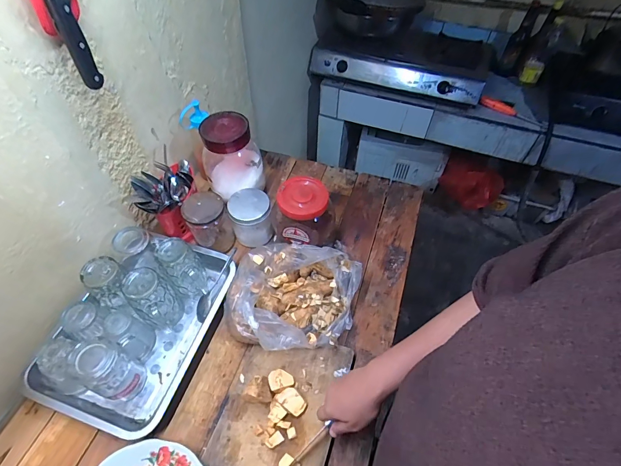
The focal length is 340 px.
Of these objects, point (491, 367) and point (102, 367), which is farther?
point (102, 367)

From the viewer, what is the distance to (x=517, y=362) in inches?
9.30

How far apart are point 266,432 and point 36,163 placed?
0.549 m

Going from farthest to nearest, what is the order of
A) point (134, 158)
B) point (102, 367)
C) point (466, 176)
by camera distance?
point (466, 176), point (134, 158), point (102, 367)

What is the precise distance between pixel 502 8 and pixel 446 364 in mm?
1745

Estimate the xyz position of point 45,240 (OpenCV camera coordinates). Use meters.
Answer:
(-0.444, 0.013, 0.574)

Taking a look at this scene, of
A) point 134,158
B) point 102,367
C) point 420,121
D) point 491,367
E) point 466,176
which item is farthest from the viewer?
point 466,176

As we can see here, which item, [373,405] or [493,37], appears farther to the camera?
[493,37]

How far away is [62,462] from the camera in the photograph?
1.752ft

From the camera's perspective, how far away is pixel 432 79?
1.313 meters

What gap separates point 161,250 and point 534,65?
1642mm

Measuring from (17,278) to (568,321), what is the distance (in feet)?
2.335

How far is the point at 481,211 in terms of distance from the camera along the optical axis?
178.5 centimetres

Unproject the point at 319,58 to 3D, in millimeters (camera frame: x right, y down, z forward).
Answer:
(38, -742, 1454)

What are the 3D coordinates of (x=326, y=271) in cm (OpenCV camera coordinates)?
(3.3, 8.1, 71.2)

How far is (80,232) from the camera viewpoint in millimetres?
631

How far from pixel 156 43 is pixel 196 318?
549mm

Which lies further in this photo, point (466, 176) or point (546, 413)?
point (466, 176)

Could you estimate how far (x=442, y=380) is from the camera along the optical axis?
0.950ft

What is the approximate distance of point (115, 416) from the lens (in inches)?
22.34

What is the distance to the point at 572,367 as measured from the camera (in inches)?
8.20

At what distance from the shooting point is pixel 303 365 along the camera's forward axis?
0.608 m

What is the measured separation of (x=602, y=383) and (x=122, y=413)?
651 millimetres
